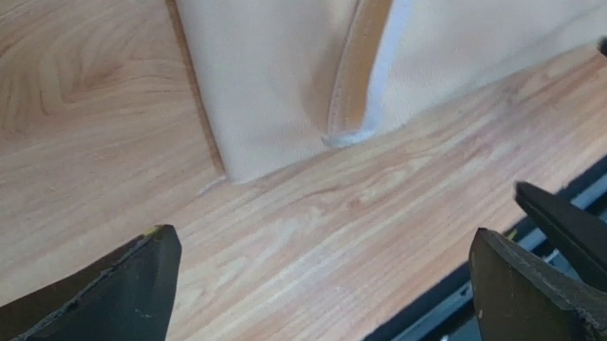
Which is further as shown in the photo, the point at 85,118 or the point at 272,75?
the point at 272,75

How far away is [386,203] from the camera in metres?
0.266

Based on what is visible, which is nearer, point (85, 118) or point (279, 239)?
point (85, 118)

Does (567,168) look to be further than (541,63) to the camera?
Yes

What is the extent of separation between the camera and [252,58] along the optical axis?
207mm

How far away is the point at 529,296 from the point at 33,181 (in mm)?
148

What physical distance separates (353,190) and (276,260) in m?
0.043

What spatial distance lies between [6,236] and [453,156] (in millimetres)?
185

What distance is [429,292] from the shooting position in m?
0.310

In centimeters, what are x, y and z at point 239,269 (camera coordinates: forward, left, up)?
(23.9, 2.5, -3.9)

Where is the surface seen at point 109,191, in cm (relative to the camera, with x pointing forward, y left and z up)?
(20.0, 6.3, -0.7)

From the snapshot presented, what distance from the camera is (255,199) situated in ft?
0.756

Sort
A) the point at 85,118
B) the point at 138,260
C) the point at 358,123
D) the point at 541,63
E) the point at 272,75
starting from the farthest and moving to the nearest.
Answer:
the point at 541,63
the point at 358,123
the point at 272,75
the point at 85,118
the point at 138,260

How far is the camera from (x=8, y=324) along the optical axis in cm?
8.6

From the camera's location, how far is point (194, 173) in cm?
21.4

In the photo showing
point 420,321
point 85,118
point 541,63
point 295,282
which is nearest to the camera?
point 85,118

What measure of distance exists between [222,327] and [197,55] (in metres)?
0.112

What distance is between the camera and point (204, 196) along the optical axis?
21.9 cm

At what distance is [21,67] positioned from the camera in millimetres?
173

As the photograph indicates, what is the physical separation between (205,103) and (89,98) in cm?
3.7

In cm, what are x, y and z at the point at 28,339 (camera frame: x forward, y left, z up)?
(7.9, 3.5, -2.2)

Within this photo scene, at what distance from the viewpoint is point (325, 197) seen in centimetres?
24.8

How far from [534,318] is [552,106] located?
226 mm
